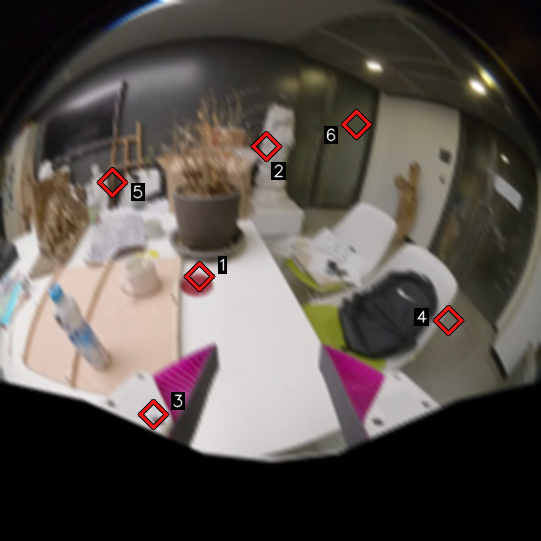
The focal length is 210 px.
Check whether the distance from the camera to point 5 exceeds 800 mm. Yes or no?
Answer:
Yes
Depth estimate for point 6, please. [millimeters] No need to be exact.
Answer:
2835 mm
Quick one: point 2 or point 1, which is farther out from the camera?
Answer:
Point 2
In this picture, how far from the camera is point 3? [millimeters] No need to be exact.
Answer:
61 mm
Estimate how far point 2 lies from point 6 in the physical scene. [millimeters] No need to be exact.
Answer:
2079 mm
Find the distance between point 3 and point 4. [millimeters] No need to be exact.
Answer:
2498 mm
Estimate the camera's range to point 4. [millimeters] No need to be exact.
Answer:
1580 mm
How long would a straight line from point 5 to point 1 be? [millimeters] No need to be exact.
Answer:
2486 mm
